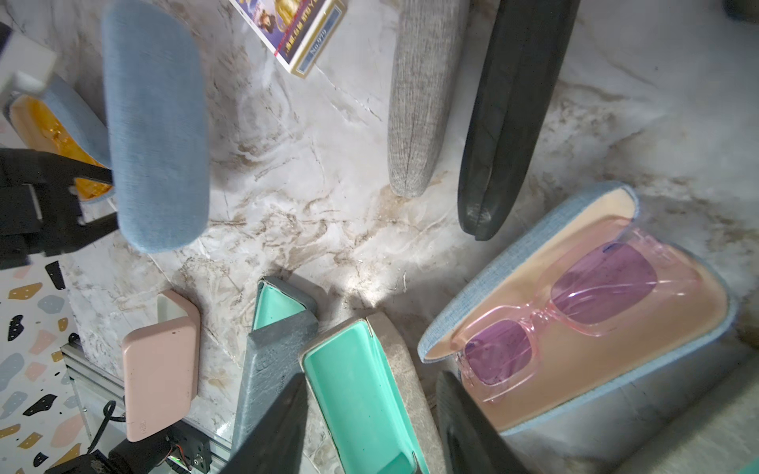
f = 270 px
Should the TCP slide left or right to align with the black case at (x=505, y=123)?
=> Right.
Tell me how the hand must move, in its own frame, to be at the grey fabric case at (x=423, y=103). A rough figure will do.
=> 0.03m right, 0.08m up, 0.09m forward.
Along the hand's up/down axis, how far is the black case at (x=505, y=123) from the gripper's pointing line? A rough figure will do.
=> 0.08m up.
tcp to the black case at (x=505, y=123) along the approach axis, how far
A rough figure will do.
=> ~0.08m.
